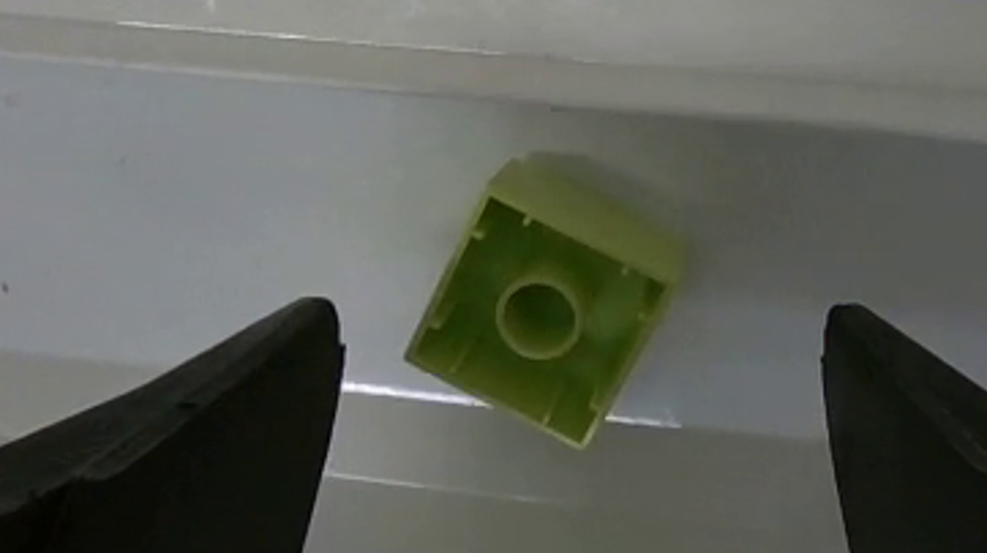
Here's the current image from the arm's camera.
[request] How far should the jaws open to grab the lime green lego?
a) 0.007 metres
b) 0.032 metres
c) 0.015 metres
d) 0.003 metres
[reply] b)
